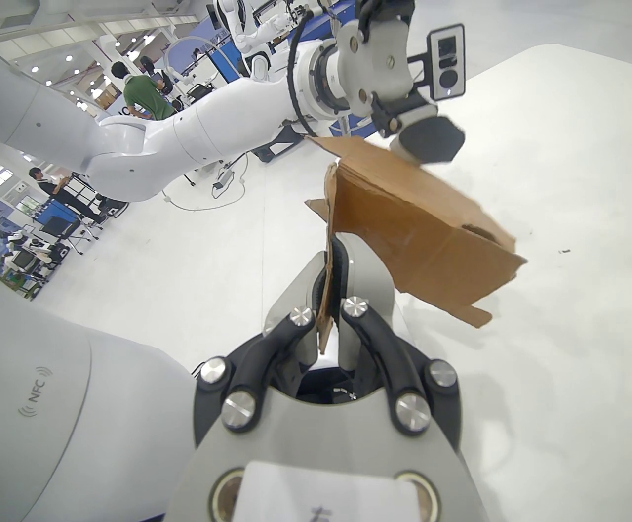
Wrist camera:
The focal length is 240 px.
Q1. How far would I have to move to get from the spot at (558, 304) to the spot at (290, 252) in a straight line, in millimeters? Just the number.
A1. 1273

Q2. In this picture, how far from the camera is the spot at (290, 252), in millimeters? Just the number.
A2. 1437

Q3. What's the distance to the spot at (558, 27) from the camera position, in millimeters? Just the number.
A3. 1689

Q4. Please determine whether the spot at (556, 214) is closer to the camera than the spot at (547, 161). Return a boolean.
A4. true

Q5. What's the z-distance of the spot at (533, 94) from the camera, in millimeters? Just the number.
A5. 438

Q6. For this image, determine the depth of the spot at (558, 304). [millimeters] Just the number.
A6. 246

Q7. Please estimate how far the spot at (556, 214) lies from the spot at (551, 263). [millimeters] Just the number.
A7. 77

